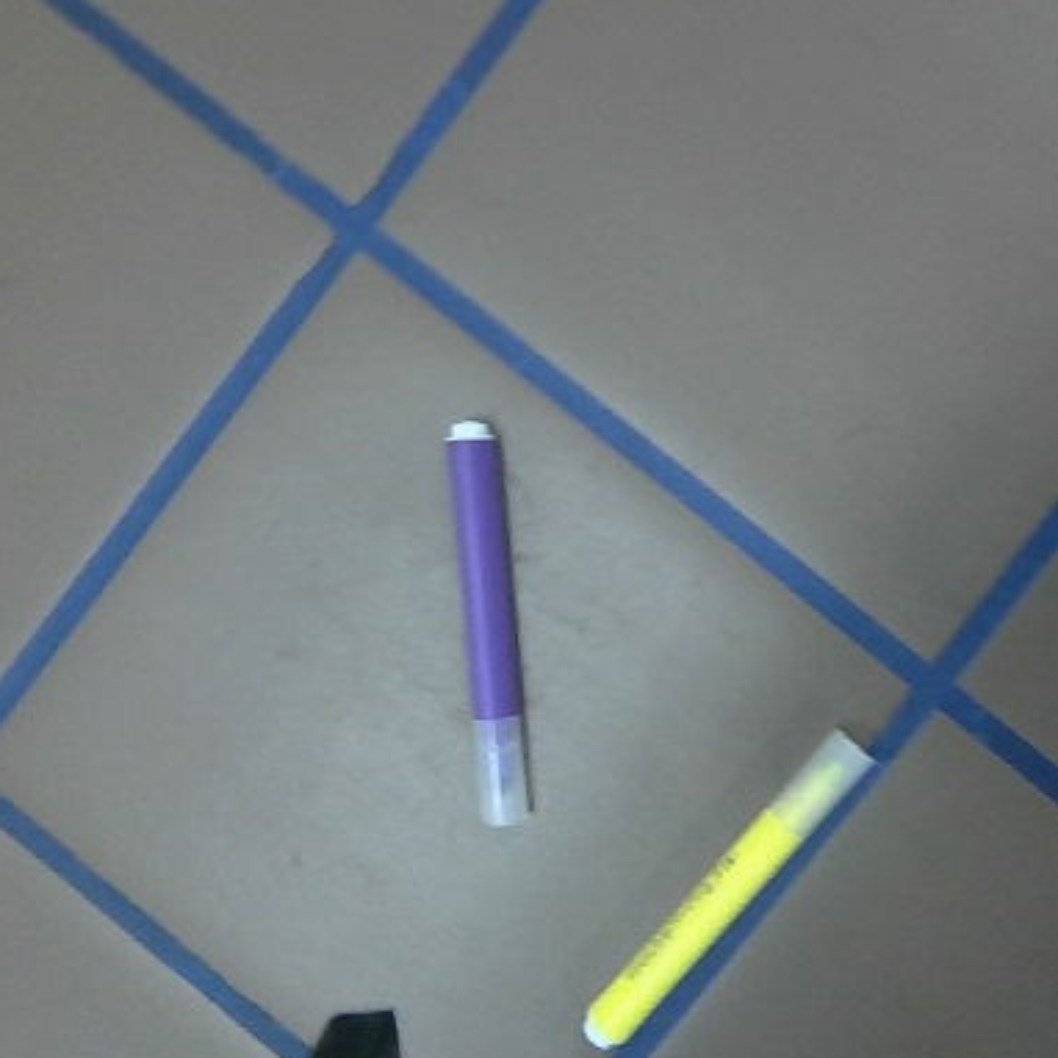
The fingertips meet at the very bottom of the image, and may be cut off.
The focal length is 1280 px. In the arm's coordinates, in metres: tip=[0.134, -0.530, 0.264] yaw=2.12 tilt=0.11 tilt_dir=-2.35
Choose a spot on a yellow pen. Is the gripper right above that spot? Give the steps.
Yellow pen: pixel (835, 768)
Spot straight below the gripper: (752, 738)
Gap right in the picture ≈ 0.026 m
Gap up in the picture ≈ -0.009 m
Picture right, in the arm's axes = (cos(yaw), sin(yaw)) = (cos(2.12), sin(2.12)) = (-0.522, 0.853)
Picture up, in the arm's axes = (-sin(yaw), cos(yaw)) = (-0.853, -0.522)
Move = gap right · picture right + gap up · picture up = 0.026 · (-0.522, 0.853) + (-0.009) · (-0.853, -0.522) = (-0.006, 0.027) m
Target = tip + move = (0.134, -0.530) + (-0.006, 0.027) = (0.128, -0.503) m
Distance to move = √((-0.006)² + 0.027²) = 0.028 m
Lined up (within 0.02 m)? 0.028 ≥ 0.02, so no
